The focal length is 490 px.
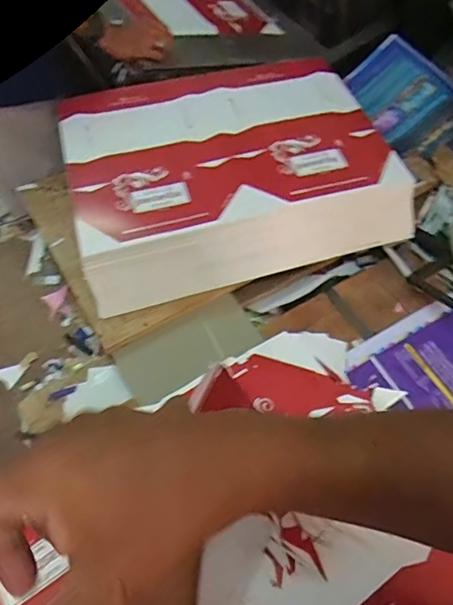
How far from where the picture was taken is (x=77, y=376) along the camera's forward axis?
77.1 centimetres

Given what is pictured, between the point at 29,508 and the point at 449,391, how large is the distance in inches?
26.42

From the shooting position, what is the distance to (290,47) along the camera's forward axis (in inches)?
52.80

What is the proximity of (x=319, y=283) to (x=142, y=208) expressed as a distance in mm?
322

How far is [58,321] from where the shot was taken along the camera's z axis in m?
0.85

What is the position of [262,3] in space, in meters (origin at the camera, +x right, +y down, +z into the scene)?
(0.107, -0.896, 1.456)

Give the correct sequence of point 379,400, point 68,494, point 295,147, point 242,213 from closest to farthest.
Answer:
point 68,494
point 379,400
point 242,213
point 295,147

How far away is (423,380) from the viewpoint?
736mm

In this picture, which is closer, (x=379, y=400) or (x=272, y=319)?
(x=379, y=400)

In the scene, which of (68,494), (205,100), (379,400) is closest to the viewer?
(68,494)

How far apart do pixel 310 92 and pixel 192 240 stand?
0.42 m

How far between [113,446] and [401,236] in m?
0.74

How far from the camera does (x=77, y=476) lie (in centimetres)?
20.6

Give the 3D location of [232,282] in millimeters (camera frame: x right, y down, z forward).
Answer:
(10, -33, 802)

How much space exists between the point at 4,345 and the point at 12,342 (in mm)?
14

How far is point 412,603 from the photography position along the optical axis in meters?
0.53

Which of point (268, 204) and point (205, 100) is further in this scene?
point (205, 100)

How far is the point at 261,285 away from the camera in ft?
2.74

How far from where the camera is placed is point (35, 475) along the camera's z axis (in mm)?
206

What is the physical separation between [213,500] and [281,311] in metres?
0.61

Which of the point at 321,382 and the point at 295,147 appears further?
the point at 295,147

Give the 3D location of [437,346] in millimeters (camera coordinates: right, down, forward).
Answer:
(328, 68, 754)

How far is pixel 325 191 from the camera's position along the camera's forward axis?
0.78 meters
